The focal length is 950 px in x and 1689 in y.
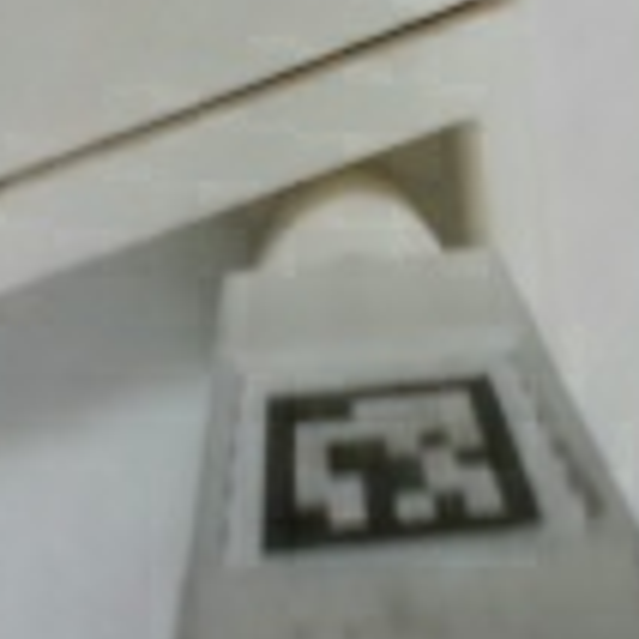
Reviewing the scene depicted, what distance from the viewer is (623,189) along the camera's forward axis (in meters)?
0.118

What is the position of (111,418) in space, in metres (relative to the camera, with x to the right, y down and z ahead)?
(-0.032, 0.009, 0.146)

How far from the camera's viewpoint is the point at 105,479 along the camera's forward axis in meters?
0.147

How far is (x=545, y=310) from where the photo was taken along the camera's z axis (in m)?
0.120

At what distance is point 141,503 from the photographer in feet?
0.483

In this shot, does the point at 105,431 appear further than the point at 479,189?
Yes

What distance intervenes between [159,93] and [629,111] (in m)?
0.058

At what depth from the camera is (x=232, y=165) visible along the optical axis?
0.118 metres

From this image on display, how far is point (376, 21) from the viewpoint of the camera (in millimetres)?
116

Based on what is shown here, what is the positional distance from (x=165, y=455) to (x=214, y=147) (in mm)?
39

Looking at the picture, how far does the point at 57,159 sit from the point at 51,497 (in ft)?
0.133

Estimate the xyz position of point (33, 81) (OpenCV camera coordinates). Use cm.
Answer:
(-3.4, -1.6, 11.5)

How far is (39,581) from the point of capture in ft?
0.486

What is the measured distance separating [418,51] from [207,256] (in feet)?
0.137

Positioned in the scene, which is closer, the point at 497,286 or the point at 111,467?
the point at 497,286

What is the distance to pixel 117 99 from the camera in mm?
116

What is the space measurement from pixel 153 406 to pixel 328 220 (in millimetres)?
38

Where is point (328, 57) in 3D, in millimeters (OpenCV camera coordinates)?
(1, -18, 117)

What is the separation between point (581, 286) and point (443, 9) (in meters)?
0.026

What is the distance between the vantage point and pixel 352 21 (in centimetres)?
11.6
